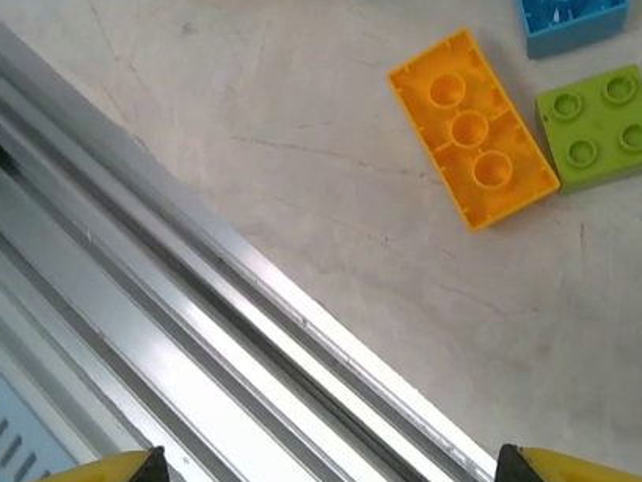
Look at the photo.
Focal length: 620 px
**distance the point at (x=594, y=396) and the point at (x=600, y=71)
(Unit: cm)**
roughly 11.1 cm

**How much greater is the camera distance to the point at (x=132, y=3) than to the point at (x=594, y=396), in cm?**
roughly 8.3 cm

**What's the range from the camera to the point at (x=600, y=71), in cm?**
roughly 21.3 cm

